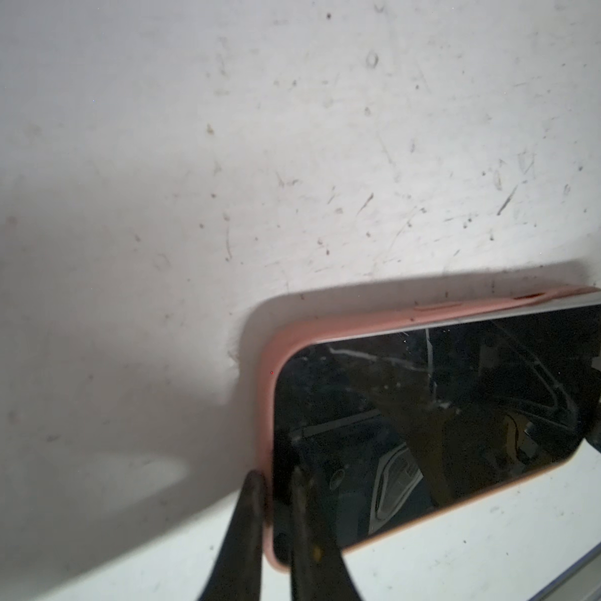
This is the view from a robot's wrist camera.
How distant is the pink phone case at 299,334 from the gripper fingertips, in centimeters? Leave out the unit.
4.2
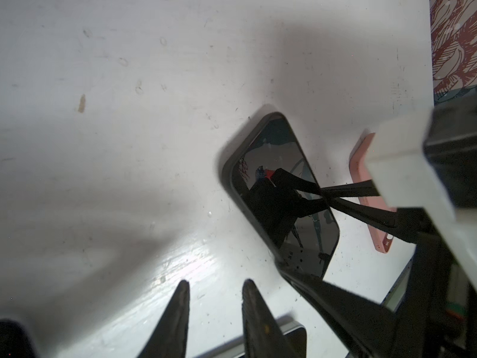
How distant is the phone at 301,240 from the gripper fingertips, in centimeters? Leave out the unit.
10.9
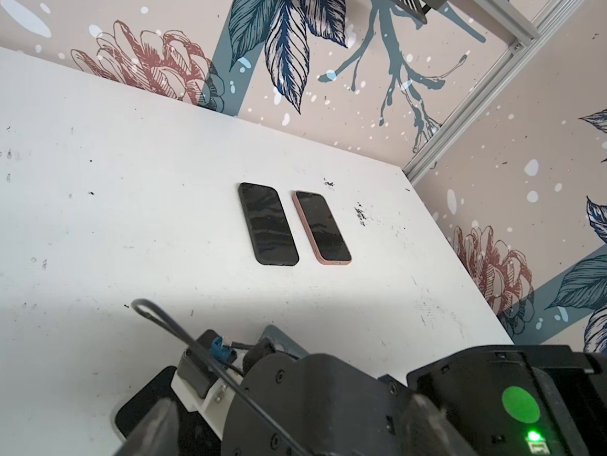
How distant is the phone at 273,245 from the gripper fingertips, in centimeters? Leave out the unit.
44.8
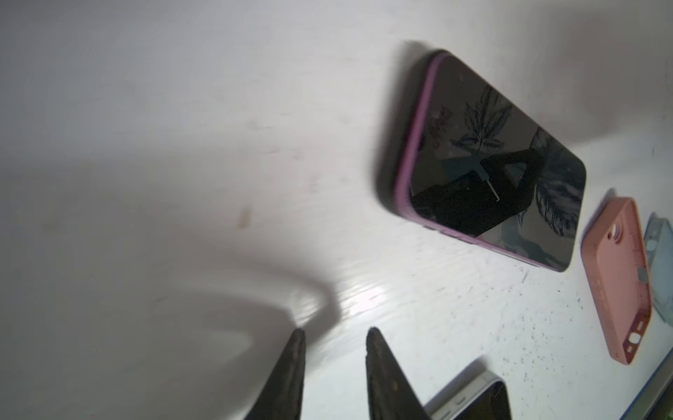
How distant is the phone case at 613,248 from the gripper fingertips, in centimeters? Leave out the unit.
28.2
